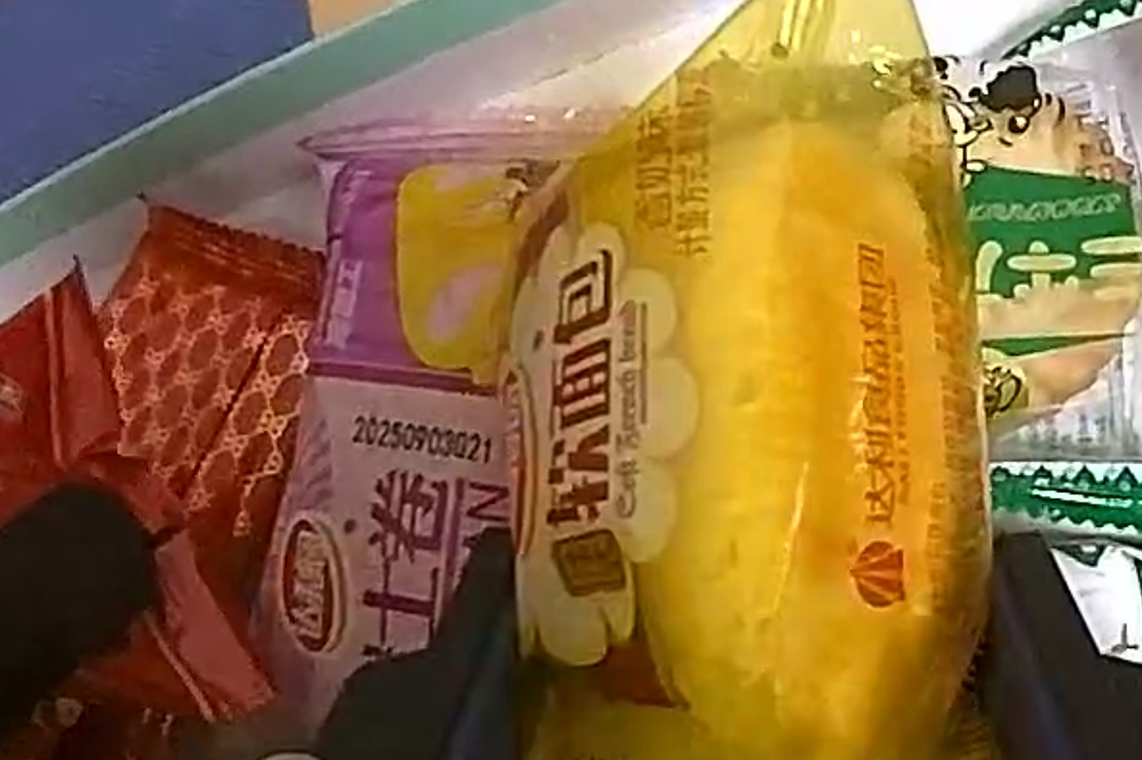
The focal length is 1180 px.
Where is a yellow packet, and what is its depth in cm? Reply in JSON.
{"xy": [742, 381], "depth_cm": 9.9}
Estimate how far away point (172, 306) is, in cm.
19.4
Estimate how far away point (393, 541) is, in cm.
14.6
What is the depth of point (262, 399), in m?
0.184
